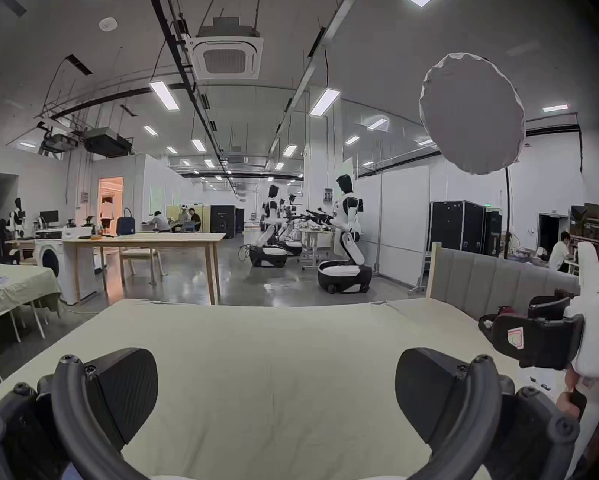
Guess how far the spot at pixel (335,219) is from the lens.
~253 cm
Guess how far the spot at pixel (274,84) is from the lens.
~522 cm
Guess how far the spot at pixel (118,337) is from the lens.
~57 cm
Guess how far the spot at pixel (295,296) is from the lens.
~255 cm
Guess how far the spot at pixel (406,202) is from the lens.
~296 cm
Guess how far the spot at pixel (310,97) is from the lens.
~563 cm
